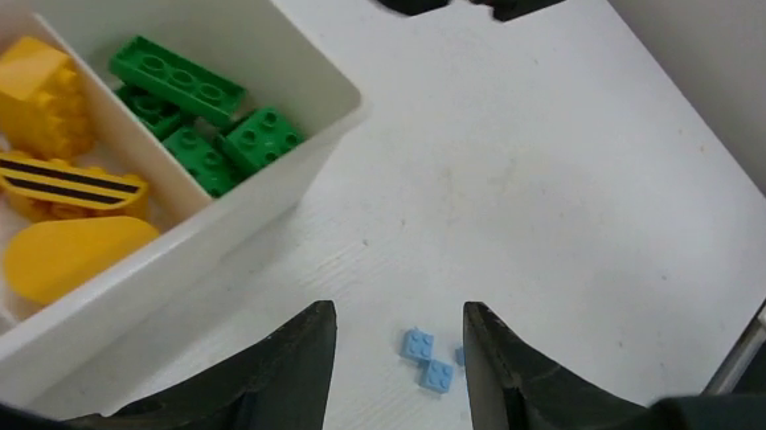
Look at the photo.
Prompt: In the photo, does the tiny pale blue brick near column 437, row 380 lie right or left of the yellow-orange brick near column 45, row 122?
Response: right

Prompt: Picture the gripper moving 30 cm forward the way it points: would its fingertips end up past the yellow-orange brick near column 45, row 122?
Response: yep

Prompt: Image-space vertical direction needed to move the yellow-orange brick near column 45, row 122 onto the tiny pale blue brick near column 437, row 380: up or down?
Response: down

